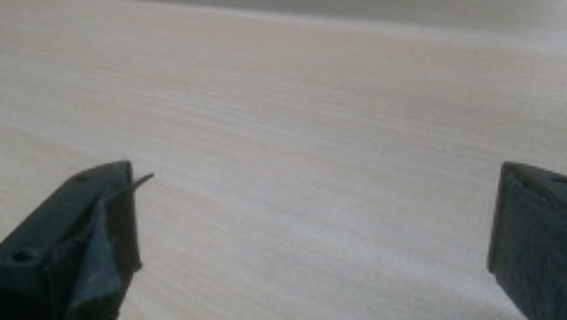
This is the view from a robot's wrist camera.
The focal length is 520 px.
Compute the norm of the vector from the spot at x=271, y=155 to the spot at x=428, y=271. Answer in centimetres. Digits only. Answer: 6.5
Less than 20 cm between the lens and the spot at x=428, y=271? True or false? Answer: true
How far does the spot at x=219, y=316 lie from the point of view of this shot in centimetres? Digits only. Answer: 15.1
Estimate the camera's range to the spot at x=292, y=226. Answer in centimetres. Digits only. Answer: 16.0
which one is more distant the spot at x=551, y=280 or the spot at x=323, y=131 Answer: spot at x=323, y=131
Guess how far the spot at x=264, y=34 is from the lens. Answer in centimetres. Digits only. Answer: 21.3
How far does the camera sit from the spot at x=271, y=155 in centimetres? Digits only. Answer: 17.8
